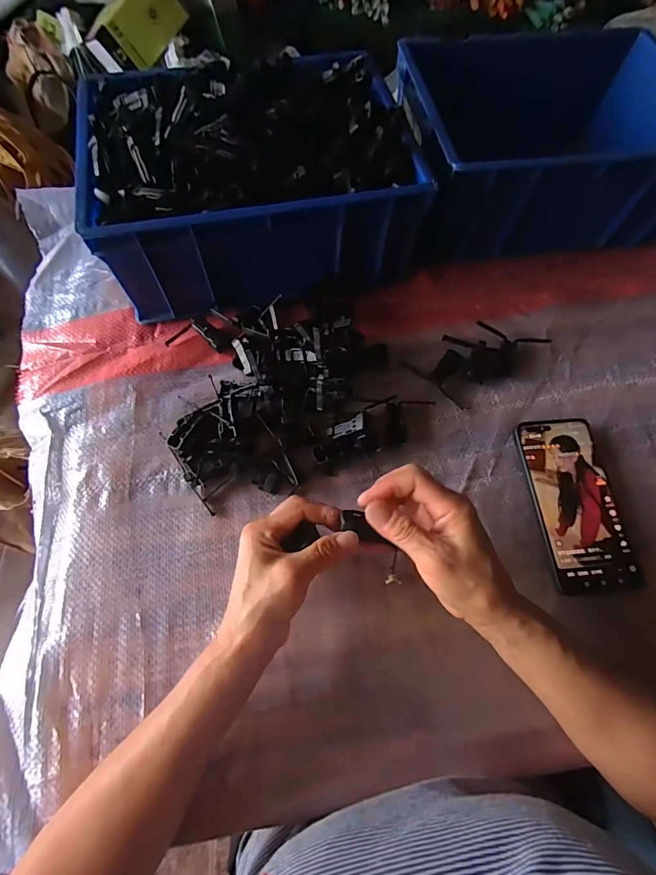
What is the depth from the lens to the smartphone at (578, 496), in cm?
37.7
